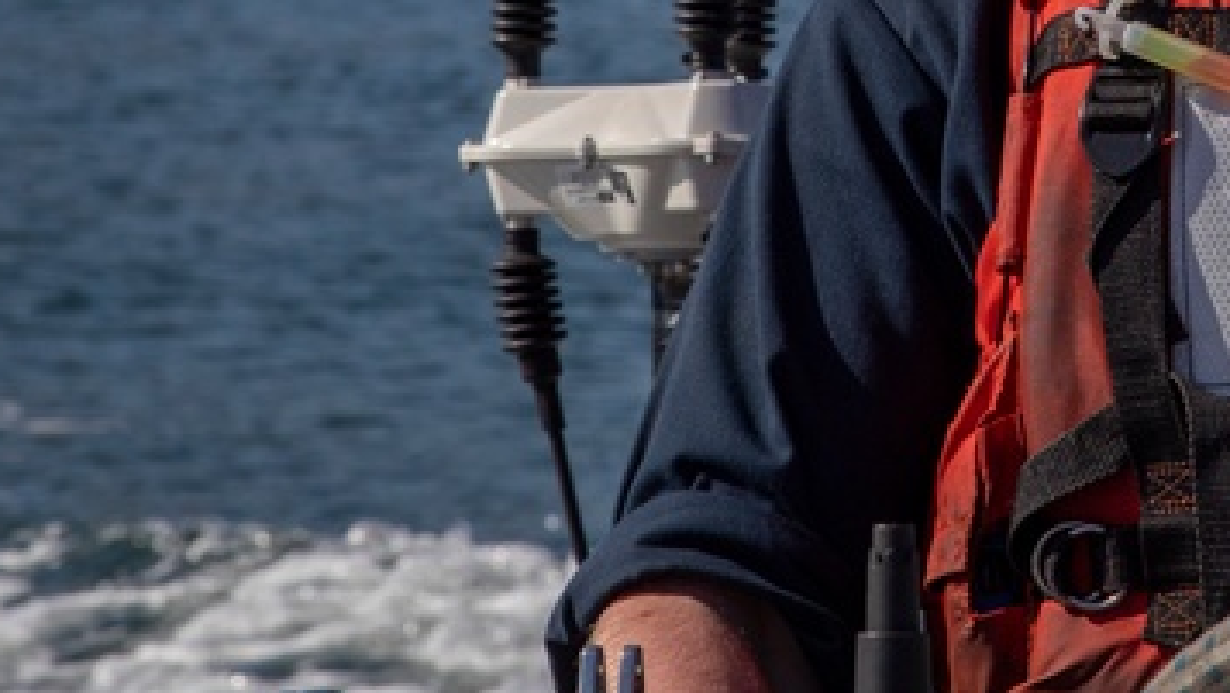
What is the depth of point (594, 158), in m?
4.02
